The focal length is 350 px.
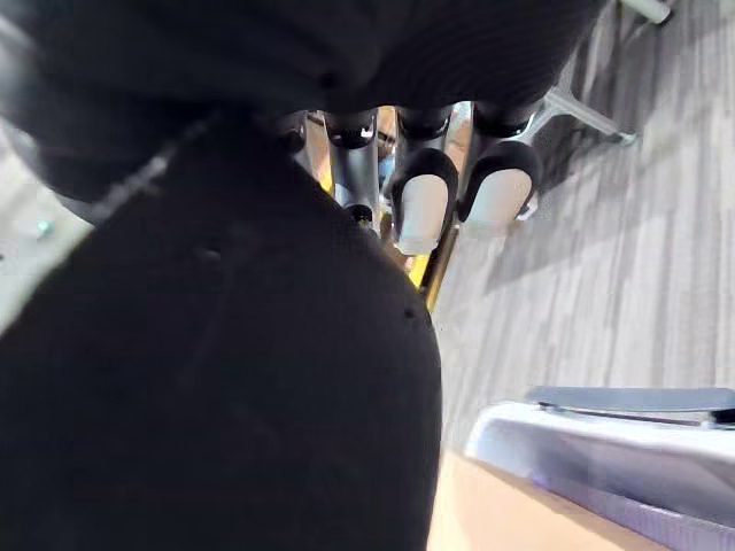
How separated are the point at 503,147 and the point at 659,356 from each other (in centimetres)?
94.1

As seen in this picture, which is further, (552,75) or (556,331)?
(556,331)

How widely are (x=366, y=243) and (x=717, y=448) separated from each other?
24.0 cm

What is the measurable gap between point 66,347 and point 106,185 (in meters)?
0.027

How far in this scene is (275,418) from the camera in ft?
0.156

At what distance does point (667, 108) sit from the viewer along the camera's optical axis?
1006 mm

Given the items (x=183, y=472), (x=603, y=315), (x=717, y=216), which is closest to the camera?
(x=183, y=472)

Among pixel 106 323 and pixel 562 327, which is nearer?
pixel 106 323

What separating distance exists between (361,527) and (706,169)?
1171mm

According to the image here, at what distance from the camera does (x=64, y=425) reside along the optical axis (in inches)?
1.53

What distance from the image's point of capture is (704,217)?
2.589 ft

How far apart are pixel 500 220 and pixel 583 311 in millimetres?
1126

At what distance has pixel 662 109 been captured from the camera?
40.34 inches

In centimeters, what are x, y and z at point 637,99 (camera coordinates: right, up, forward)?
(91.0, 62.6, 114.7)

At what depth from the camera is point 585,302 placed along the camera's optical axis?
1.052 m

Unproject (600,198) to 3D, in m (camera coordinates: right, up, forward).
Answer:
(0.789, 0.304, 1.158)

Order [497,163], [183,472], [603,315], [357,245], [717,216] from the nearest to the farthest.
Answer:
[183,472] → [357,245] → [497,163] → [717,216] → [603,315]

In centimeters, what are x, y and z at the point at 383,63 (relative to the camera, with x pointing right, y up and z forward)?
(0.4, 3.5, 5.5)

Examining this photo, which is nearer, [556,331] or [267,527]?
[267,527]

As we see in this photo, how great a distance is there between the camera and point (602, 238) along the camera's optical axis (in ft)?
3.550

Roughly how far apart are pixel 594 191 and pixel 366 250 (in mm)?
1426

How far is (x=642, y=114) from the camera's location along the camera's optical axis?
3.621 feet

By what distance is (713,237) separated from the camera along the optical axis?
75.3 centimetres
